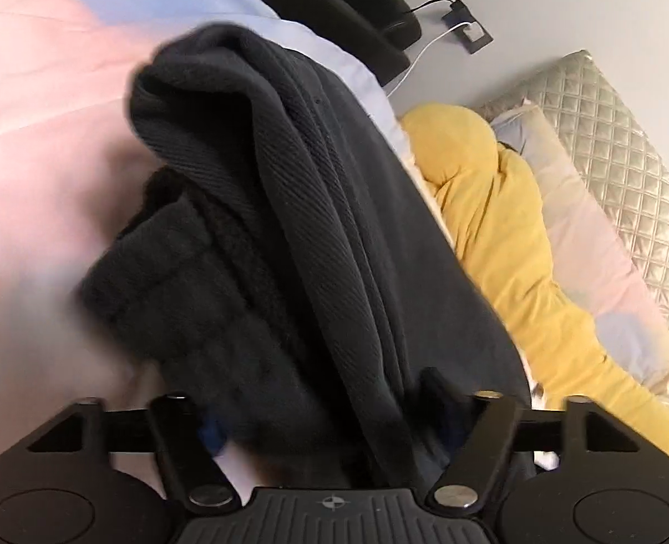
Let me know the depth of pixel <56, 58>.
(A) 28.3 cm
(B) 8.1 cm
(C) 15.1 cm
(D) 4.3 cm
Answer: C
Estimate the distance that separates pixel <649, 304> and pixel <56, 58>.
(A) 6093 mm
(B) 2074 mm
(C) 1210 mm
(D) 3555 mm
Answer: C
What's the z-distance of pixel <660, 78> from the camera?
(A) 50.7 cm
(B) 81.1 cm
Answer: B
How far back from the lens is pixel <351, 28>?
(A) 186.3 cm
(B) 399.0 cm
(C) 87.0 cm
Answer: C
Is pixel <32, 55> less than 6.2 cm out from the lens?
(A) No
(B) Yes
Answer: A
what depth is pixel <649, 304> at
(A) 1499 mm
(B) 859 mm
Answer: B
